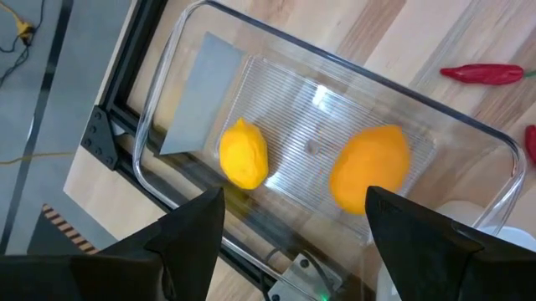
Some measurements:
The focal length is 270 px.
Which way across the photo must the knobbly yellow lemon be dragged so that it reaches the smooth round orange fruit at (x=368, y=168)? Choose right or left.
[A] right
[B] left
[A] right
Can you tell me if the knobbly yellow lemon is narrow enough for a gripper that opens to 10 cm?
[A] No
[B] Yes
[B] Yes
